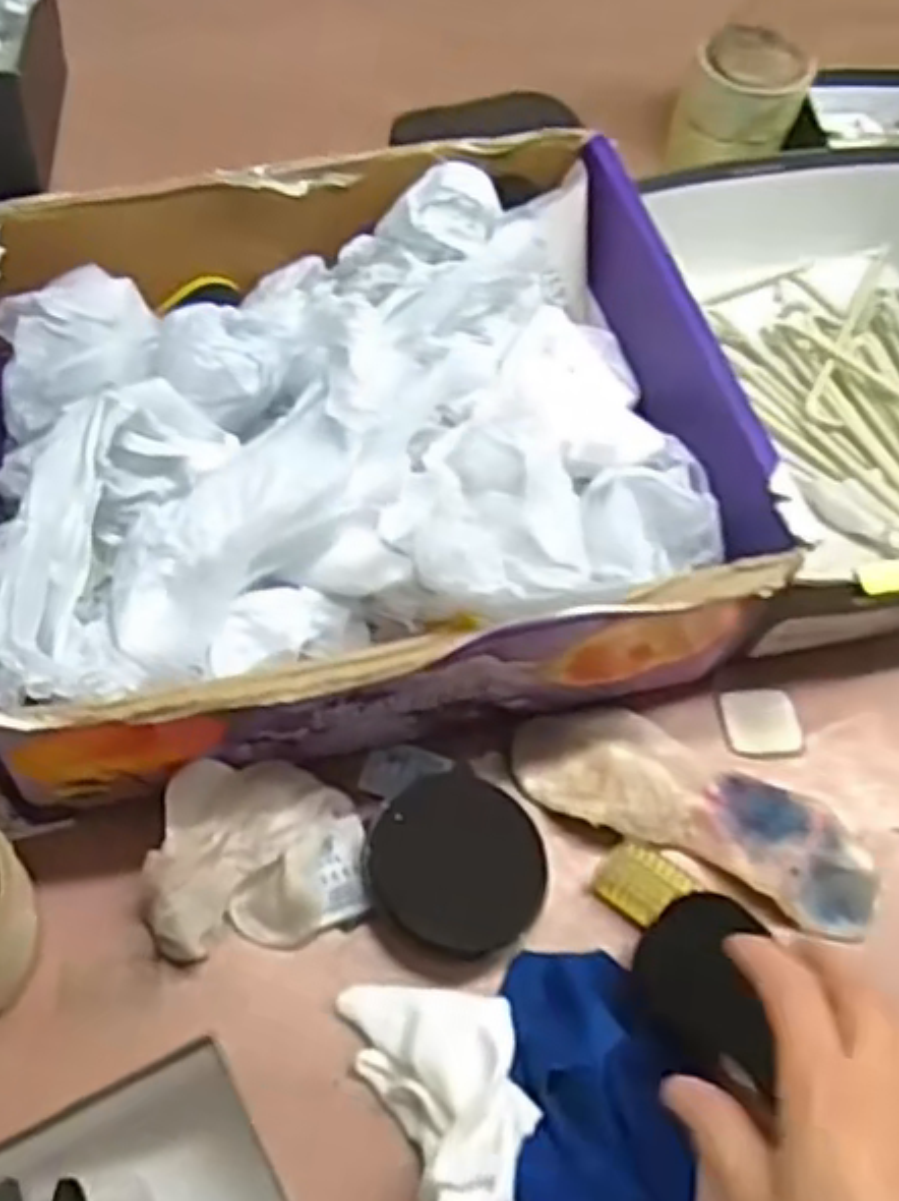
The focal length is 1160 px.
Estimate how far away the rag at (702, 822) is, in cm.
62.0
